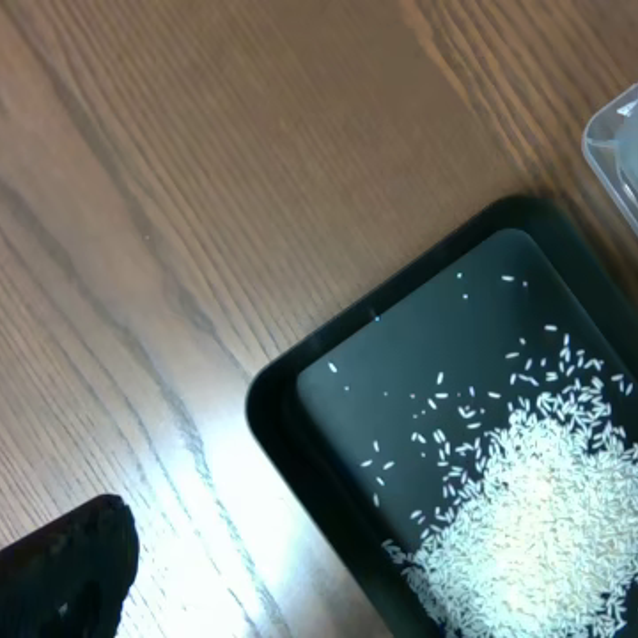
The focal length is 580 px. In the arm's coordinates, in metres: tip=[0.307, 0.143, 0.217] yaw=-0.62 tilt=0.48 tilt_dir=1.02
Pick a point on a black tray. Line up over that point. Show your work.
Black tray: pixel (330, 404)
Going straight down, the gripper lands at: (398, 391)
Gap right in the image ≈ -0.038 m
Gap up in the image ≈ -0.009 m
Image right, in the arm's axes = (cos(yaw), sin(yaw)) = (cos(-0.62), sin(-0.62)) = (0.814, -0.581)
Image up, in the arm's axes = (-sin(yaw), cos(yaw)) = (0.581, 0.814)
Move = gap right · image right + gap up · image up = -0.038 · (0.814, -0.581) + (-0.009) · (0.581, 0.814) = (-0.036, 0.015) m
Goal = tip + move = (0.307, 0.143) + (-0.036, 0.015) = (0.271, 0.158) m
Distance to move = √((-0.036)² + 0.015²) = 0.039 m
Lined up before the move (within 0.02 m)? 0.039 ≥ 0.02, so no
